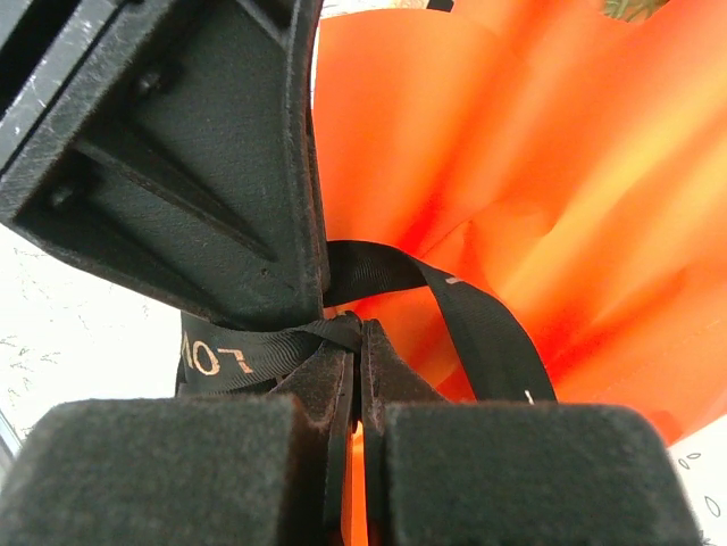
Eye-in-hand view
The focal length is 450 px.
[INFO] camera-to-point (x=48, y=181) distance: 8.3cm.
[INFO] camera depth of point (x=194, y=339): 12.3cm.
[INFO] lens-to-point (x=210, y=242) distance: 10.6cm.
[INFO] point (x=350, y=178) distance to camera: 19.9cm.
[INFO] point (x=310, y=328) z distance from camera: 11.7cm.
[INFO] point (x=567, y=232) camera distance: 20.1cm.
